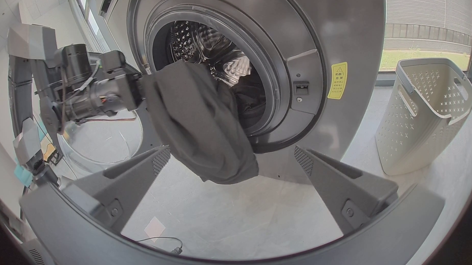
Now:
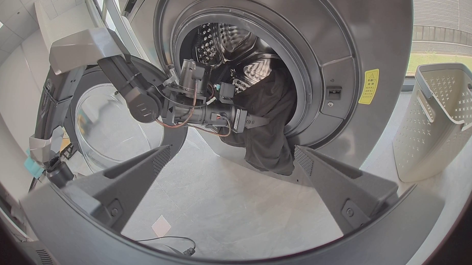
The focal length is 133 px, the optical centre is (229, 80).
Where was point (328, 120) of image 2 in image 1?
[299, 116]
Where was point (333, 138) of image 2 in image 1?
[306, 134]
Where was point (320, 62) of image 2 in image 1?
[284, 56]
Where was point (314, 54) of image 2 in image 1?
[278, 49]
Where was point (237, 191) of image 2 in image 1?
[221, 189]
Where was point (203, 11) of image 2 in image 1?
[169, 10]
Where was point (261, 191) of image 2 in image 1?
[244, 187]
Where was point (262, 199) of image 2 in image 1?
[246, 195]
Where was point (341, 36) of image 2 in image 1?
[304, 29]
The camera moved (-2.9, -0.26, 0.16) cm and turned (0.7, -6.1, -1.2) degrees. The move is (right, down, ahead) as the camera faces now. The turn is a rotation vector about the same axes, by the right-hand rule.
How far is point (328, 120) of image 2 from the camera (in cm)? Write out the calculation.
In image 1: (299, 116)
Lens distortion: too large to triangulate
Depth by eye ≈ 18.4 cm
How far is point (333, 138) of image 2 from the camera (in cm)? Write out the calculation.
In image 1: (306, 134)
Lens distortion: too large to triangulate
Depth by eye ≈ 19.2 cm
